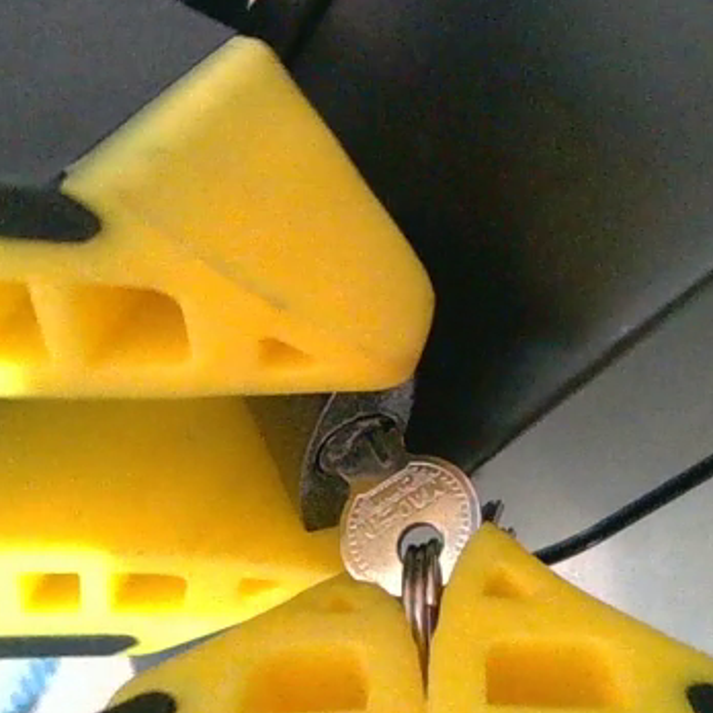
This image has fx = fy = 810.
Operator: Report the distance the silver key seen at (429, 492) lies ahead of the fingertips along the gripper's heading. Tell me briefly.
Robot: The approach-axis offset between the TCP and the silver key seen at (429, 492) is 0.008 metres.
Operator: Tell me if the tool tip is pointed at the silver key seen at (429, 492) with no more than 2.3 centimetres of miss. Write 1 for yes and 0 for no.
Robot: 1
